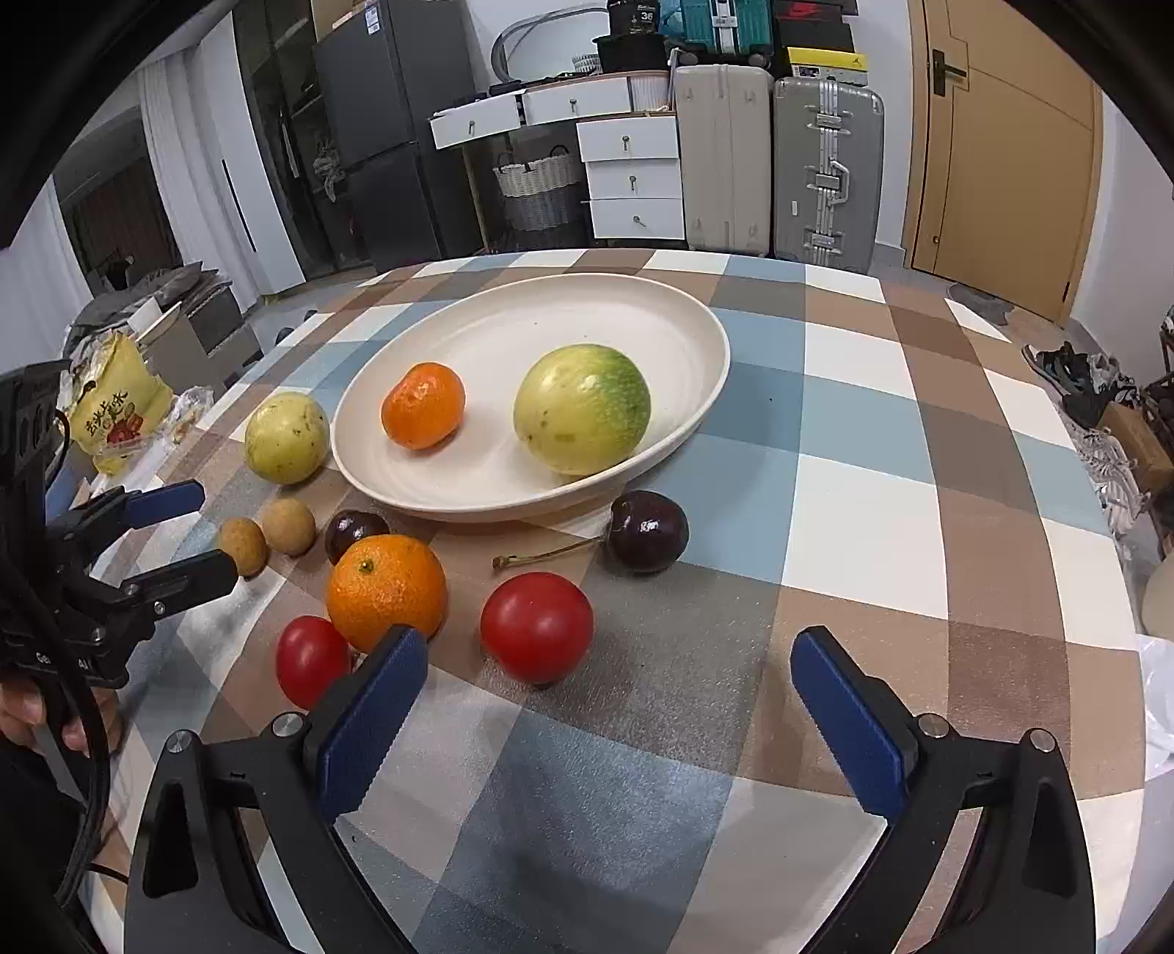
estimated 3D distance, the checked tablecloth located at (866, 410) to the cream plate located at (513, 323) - 21.7 centimetres
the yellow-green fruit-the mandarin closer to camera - The yellow-green fruit
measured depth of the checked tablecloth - 19.3 centimetres
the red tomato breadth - 3.1 centimetres
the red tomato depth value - 11.4 centimetres
